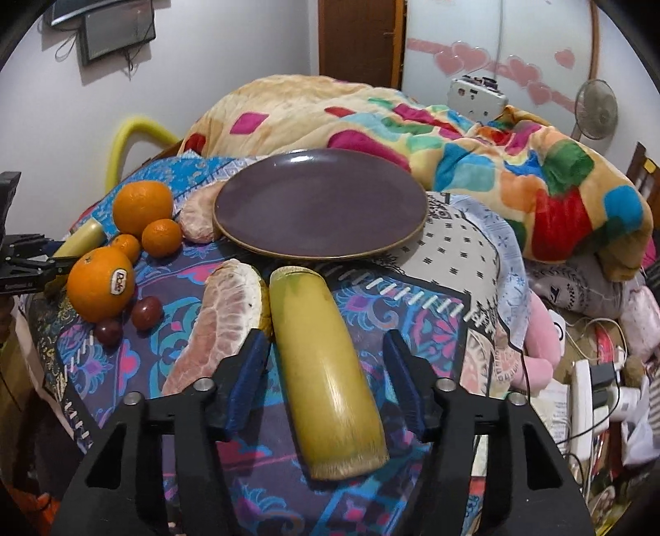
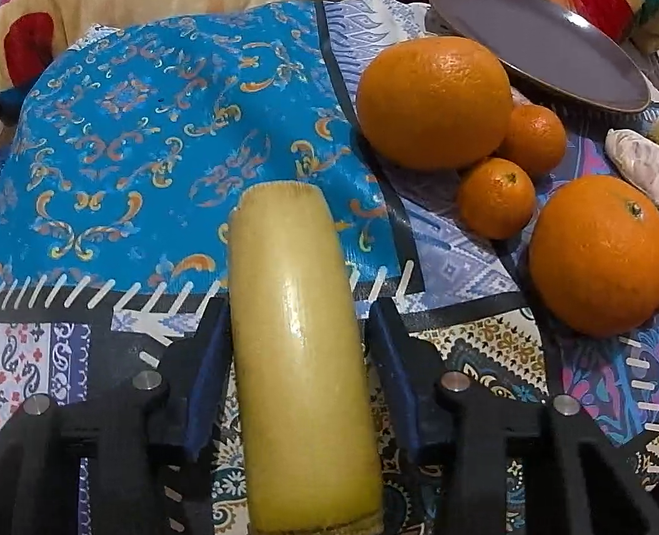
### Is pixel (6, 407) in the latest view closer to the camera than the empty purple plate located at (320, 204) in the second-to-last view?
Yes.

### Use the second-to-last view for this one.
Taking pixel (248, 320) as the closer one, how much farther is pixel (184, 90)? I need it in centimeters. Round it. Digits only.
92

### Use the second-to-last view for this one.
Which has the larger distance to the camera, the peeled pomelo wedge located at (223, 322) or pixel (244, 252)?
pixel (244, 252)

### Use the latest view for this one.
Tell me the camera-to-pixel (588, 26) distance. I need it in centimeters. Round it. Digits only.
25

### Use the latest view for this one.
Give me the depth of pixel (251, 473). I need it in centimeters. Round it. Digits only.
9

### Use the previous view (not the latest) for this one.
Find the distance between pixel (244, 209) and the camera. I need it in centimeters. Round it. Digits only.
22

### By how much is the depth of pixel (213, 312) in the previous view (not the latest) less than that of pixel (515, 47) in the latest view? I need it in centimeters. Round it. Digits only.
8

